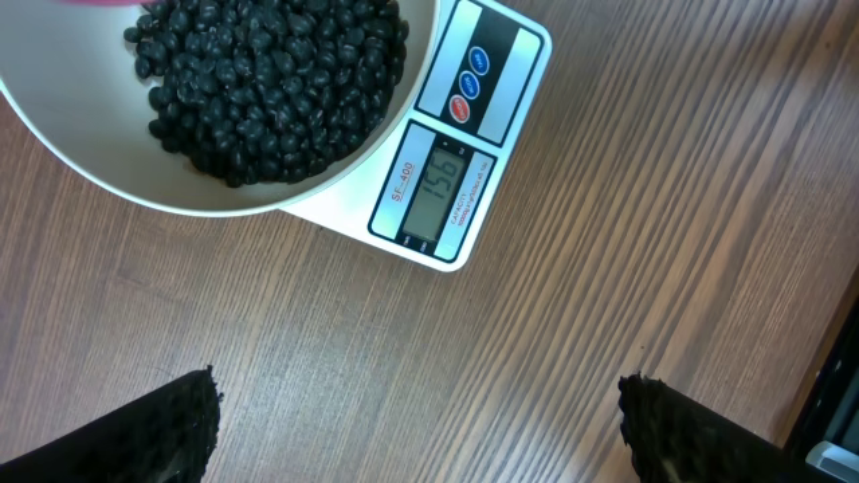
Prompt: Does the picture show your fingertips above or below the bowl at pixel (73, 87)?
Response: Below

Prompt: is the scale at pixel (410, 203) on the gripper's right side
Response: No

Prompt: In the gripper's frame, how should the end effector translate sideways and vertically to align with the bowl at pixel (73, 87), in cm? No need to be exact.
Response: 15 centimetres left; 5 centimetres up

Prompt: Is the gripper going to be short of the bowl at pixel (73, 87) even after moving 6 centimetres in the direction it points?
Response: Yes

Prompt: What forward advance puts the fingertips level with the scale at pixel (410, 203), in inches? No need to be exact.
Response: Approximately 6 inches

